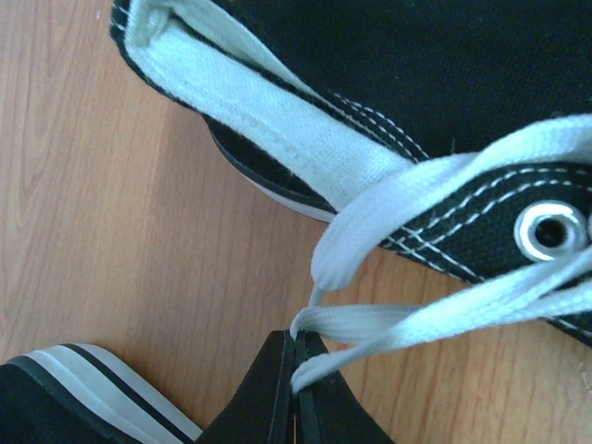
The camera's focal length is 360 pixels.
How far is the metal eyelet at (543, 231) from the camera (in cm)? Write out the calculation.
True size ≈ 1.2 cm
Edges: (516, 240), (584, 218)
Apparent size = √((584 − 516)² + (240 − 218)²) = 71 px
Depth = focal length × true size / apparent size = 360 × 1.2 / 71 = 6.1 cm
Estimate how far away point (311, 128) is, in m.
0.064
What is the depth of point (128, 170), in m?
0.165
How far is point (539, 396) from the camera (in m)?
0.093
